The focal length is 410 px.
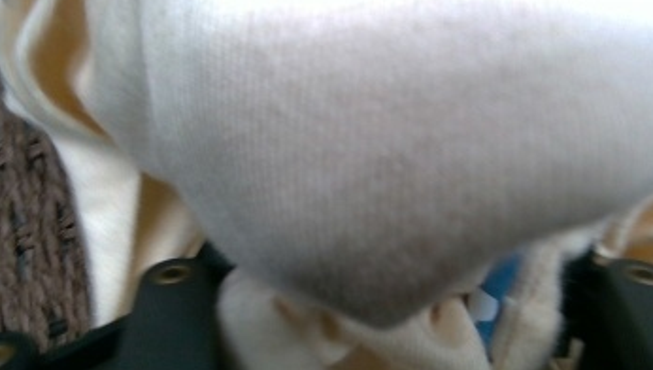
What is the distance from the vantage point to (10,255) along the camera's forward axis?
0.390 ft

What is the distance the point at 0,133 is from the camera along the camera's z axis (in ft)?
0.410

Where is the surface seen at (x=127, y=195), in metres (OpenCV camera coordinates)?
(-0.046, 0.002, 0.097)

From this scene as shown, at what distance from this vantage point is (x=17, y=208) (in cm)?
12.1

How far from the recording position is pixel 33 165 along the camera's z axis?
12.4cm

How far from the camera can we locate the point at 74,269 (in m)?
0.114

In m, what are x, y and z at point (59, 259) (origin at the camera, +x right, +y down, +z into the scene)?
(-0.076, 0.021, 0.118)

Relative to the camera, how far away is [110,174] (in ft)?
0.317

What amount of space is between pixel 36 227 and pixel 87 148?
1.66 inches

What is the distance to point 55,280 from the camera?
11.7cm

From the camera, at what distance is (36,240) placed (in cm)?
11.9

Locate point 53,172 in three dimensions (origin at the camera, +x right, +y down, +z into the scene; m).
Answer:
(-0.080, -0.004, 0.122)

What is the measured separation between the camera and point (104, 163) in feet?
0.317
